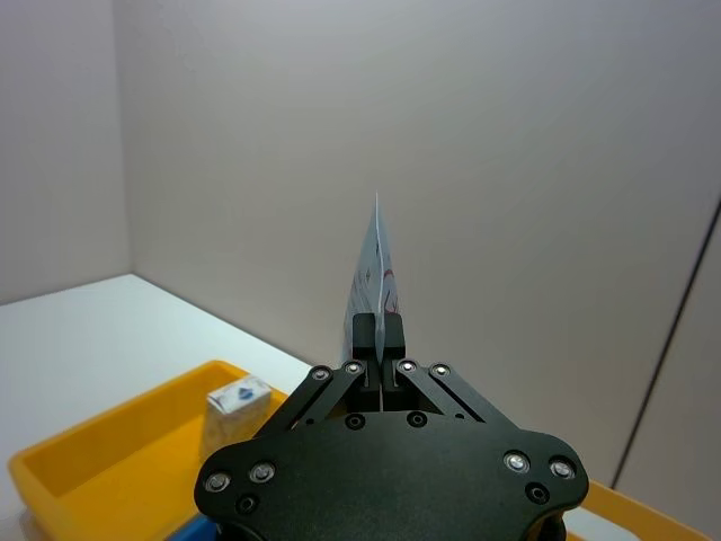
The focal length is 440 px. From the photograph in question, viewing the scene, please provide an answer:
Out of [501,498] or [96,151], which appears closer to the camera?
[501,498]

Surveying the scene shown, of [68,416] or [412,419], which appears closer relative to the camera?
[412,419]

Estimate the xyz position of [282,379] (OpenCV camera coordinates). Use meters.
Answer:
(-0.121, 0.167, 0.664)

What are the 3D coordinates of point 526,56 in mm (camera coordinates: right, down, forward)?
(159, -205, 426)

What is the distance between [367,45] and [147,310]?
58.7cm

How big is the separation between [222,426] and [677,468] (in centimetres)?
43.9

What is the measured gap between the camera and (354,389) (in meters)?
0.147

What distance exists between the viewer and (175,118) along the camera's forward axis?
2.441 feet

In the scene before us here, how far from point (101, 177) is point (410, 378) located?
0.883m

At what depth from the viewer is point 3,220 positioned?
0.733m

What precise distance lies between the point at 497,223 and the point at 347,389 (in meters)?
0.368

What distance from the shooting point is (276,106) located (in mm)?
616

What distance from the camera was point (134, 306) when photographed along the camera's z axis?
0.800m

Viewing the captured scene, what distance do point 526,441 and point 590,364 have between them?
392 mm

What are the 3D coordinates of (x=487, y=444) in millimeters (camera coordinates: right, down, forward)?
(31, 44, 110)

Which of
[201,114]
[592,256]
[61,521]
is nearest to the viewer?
[61,521]

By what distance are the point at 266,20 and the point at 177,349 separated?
502mm

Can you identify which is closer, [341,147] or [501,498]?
[501,498]

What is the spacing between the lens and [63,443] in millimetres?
420

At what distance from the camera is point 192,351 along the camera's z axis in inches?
27.43

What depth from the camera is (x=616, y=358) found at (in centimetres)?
43.3

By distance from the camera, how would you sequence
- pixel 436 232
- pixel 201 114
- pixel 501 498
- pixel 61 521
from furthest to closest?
pixel 201 114, pixel 436 232, pixel 61 521, pixel 501 498

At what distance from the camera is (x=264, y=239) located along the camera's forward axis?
0.675 metres
